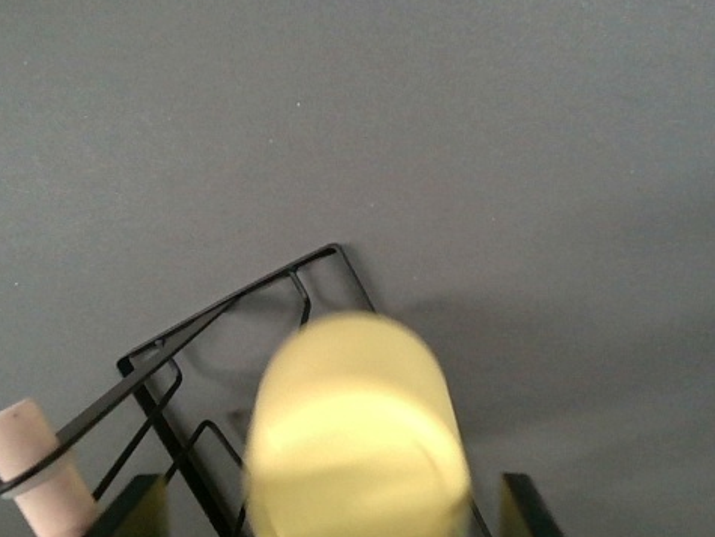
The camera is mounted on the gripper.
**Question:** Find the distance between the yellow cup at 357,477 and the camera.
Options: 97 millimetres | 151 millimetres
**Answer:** 151 millimetres

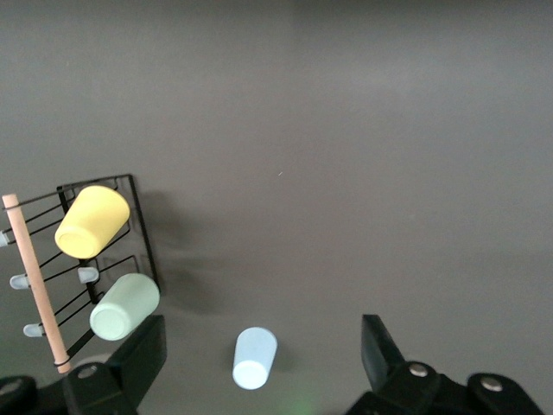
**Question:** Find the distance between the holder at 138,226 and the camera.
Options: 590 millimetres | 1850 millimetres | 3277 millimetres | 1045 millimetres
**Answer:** 590 millimetres

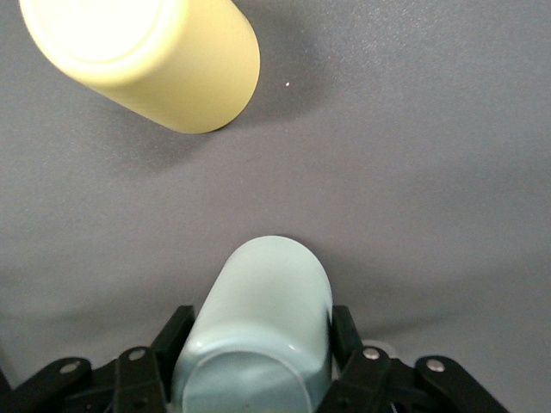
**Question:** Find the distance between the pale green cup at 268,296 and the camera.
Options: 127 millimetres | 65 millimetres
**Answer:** 127 millimetres

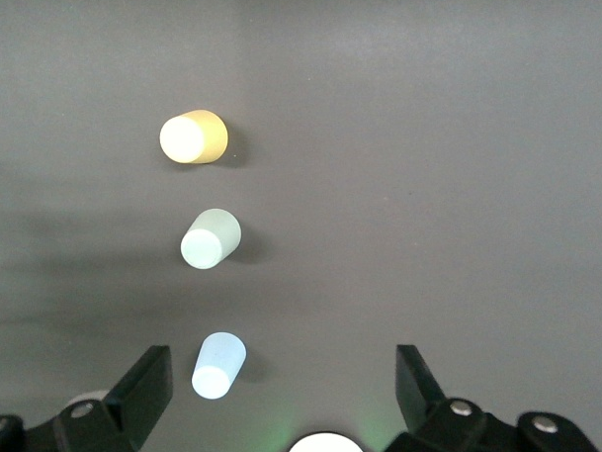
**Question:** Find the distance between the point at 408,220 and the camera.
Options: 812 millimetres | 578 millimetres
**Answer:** 578 millimetres

